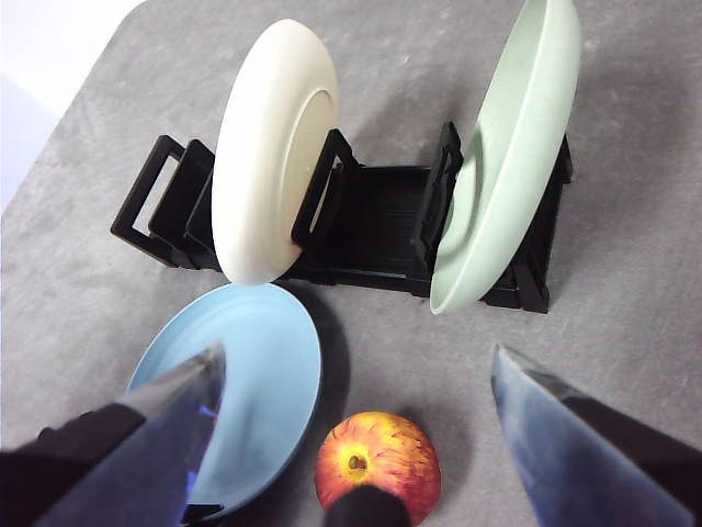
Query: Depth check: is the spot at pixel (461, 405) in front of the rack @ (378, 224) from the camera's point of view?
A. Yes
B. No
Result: A.
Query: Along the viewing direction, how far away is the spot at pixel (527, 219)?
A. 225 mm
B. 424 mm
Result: A.
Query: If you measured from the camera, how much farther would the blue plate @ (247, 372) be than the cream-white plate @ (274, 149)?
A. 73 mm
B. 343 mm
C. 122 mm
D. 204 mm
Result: C.
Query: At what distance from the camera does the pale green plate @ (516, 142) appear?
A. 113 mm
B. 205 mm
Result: B.
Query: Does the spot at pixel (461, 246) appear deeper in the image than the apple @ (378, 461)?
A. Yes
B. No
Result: A.
